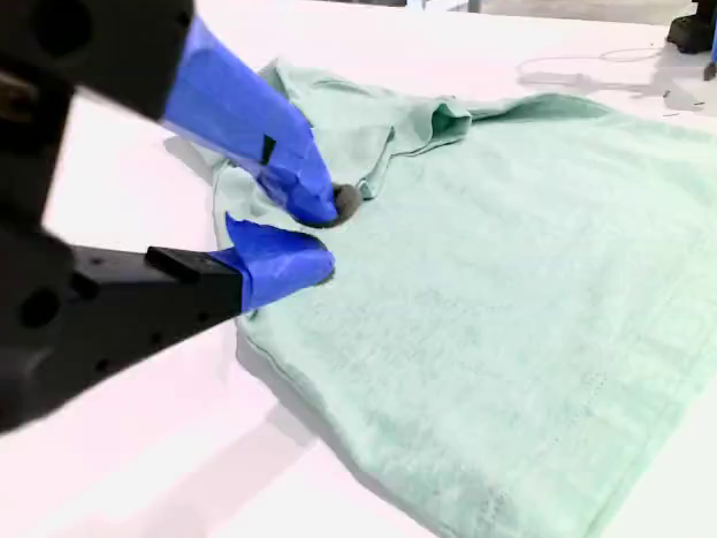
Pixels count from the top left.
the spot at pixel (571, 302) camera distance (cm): 10.8
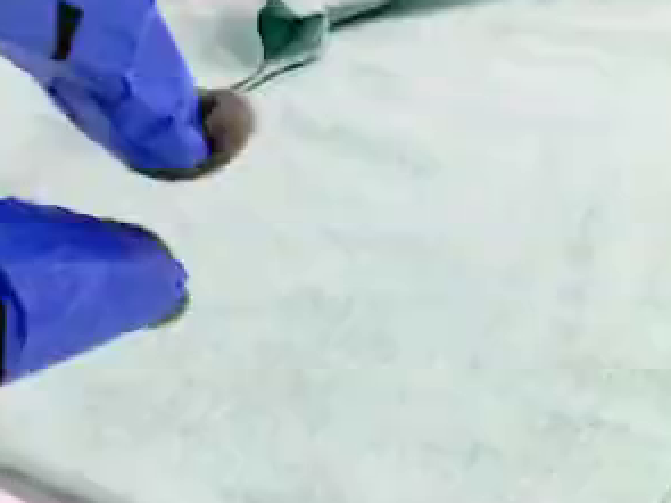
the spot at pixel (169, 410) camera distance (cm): 10.5
